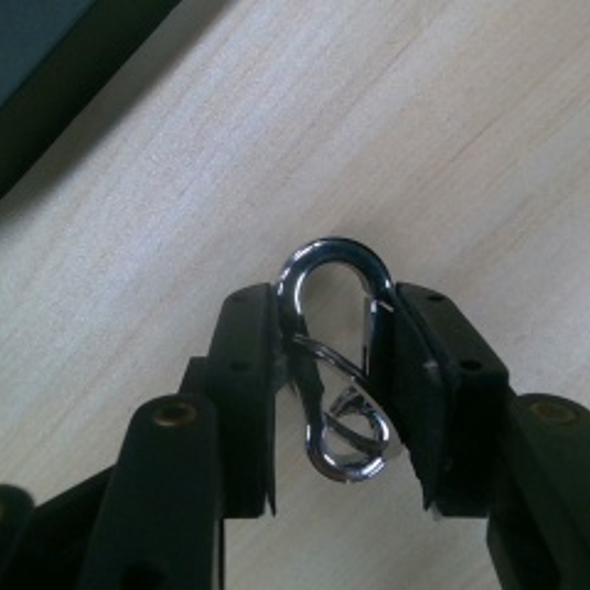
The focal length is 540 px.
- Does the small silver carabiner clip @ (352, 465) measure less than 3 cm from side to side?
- yep
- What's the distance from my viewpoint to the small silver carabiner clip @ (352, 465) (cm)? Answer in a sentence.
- From the lens, the small silver carabiner clip @ (352, 465) is about 9.8 cm away.
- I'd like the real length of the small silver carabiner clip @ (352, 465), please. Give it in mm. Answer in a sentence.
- The overall length of the small silver carabiner clip @ (352, 465) works out to 44 mm.
